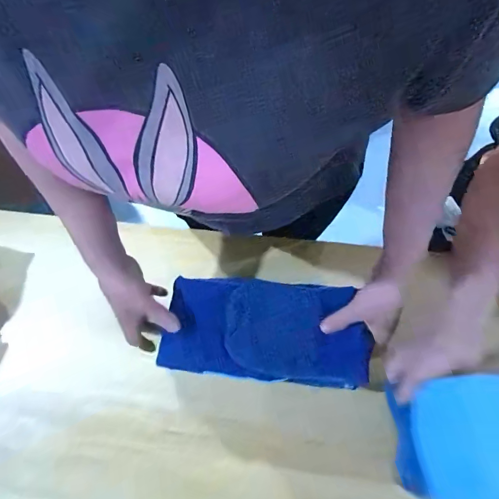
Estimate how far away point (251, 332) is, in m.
0.461
